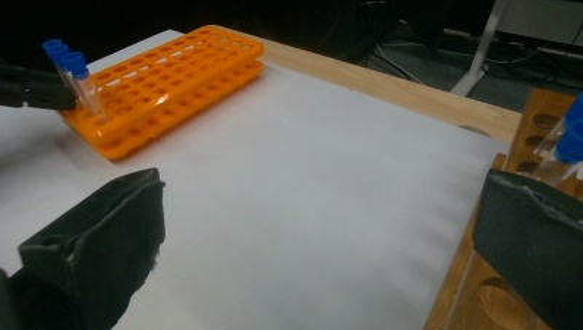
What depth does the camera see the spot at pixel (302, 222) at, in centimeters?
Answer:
27.5 centimeters
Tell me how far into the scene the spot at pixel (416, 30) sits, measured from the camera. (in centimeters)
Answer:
174.3 centimeters
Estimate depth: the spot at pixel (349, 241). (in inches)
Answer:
10.2 inches
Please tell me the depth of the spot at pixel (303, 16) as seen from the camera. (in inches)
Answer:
57.9 inches
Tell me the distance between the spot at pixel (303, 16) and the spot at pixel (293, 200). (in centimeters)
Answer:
138.1 centimeters
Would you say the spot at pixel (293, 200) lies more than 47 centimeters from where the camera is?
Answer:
no
